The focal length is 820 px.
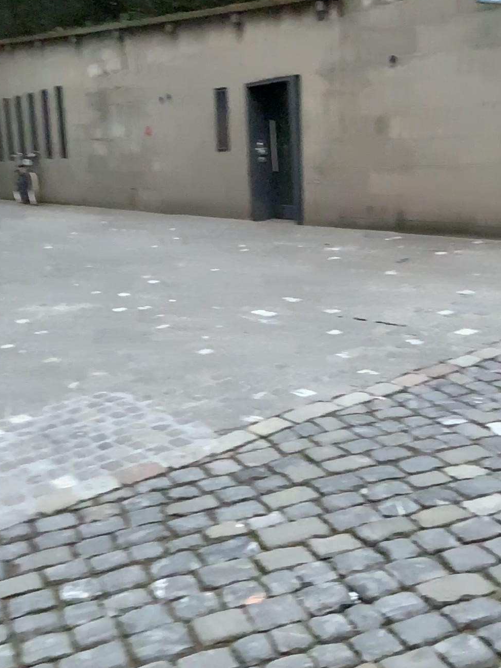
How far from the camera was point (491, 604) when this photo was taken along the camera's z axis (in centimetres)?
228

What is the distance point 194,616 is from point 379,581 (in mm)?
549

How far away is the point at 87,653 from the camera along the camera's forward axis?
7.22 ft

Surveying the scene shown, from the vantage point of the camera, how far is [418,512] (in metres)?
2.84

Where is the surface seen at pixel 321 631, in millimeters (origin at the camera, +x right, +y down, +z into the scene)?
(190, 796, 2224)

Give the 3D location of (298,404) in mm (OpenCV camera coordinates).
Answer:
(235, 345, 4015)

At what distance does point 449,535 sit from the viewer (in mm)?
2662

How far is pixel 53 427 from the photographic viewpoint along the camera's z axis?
393 centimetres

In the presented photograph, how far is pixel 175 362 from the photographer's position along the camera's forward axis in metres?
4.82

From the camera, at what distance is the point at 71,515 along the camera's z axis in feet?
9.96

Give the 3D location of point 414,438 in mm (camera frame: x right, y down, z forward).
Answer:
(687, 443, 3490)

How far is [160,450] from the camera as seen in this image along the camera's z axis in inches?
140

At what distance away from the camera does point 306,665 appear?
2.09m

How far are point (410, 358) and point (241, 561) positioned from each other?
88.4 inches

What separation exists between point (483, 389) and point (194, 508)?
173 cm
